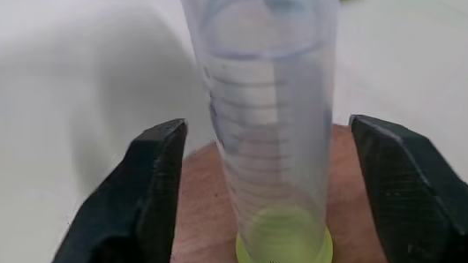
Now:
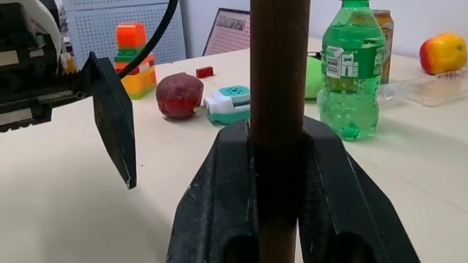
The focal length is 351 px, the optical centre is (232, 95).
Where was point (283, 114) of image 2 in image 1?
moved
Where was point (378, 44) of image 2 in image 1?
out of view
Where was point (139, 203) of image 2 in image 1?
[182, 49]
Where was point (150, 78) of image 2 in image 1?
out of view
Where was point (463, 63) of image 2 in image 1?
out of view
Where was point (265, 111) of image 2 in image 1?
moved
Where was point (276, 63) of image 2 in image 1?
moved
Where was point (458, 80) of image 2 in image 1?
out of view
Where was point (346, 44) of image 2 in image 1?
out of view
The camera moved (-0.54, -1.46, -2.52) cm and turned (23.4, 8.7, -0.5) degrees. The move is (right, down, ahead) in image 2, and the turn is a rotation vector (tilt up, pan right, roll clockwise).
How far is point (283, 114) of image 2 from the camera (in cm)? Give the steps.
Same point in image 1: it moved, so can't triangulate
Depth by eye ≈ 7.5 cm
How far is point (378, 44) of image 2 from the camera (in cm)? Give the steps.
Same point in image 1: out of view, so can't triangulate
Depth by eye ≈ 35.4 cm
